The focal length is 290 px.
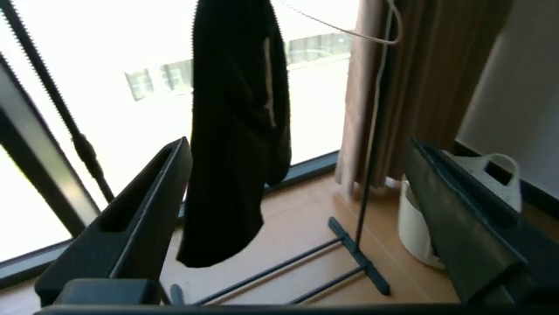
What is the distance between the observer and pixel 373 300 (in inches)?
43.14

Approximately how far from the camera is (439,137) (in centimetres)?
140.2

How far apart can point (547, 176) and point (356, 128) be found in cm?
92.2

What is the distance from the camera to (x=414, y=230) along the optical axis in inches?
44.81

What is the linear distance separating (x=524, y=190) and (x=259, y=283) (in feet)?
4.57

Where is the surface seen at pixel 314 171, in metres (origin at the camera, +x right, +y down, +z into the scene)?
(0.220, 0.079, 1.658)

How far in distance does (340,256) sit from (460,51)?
1007 millimetres

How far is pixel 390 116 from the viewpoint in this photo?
3.972 feet

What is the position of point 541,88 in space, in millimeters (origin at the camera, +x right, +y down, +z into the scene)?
(1209, -312, 1280)

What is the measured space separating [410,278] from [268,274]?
58.7cm

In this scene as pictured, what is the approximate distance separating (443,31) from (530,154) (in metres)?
0.82

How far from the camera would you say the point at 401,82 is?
3.691ft

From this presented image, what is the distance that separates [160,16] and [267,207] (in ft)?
3.24

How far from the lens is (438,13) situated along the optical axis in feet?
3.32

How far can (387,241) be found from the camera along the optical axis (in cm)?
129.7

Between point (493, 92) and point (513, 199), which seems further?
point (493, 92)

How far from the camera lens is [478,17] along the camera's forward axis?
1.12 meters

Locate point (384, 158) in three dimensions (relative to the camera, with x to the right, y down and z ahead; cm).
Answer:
(50.5, 0.7, 132.8)

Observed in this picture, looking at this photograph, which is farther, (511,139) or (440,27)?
(511,139)

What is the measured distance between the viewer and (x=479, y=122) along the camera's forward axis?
159.3 cm
